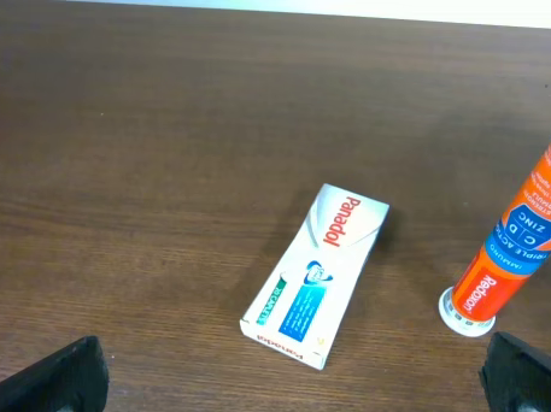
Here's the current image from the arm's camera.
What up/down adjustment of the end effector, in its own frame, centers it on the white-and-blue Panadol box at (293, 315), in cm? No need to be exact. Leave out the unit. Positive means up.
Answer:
-7
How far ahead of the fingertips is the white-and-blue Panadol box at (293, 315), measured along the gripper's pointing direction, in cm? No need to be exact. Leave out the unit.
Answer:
10
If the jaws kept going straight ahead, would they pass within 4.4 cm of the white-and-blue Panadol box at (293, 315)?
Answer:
No.
